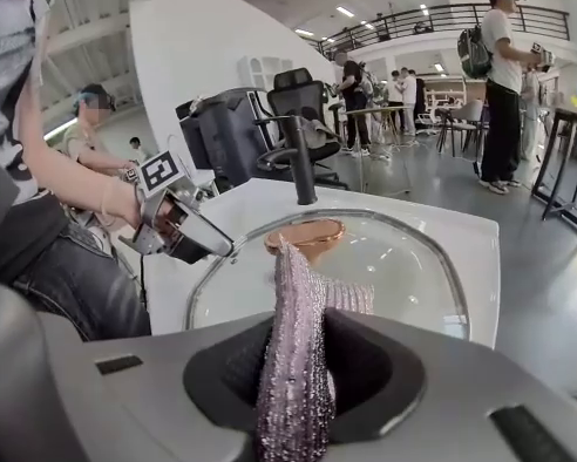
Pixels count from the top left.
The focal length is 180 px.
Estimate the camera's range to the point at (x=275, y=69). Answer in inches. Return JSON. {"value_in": 90.1}
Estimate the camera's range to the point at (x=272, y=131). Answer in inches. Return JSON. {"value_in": 57.1}
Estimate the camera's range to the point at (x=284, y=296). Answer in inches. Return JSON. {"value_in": 3.6}
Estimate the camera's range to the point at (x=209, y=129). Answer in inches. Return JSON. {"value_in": 53.7}
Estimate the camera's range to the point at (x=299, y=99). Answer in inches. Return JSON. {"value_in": 52.9}
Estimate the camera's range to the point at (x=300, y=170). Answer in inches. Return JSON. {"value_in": 13.1}
